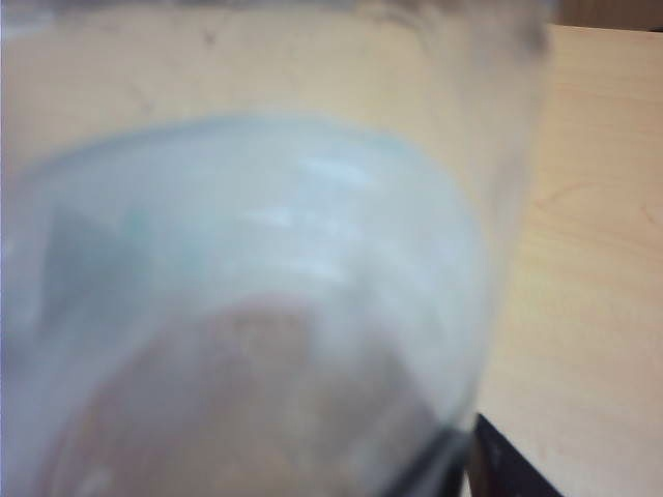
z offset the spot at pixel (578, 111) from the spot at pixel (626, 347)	7.5 in
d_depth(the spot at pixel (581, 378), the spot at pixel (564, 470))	1.1 in
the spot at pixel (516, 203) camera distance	11.2 in
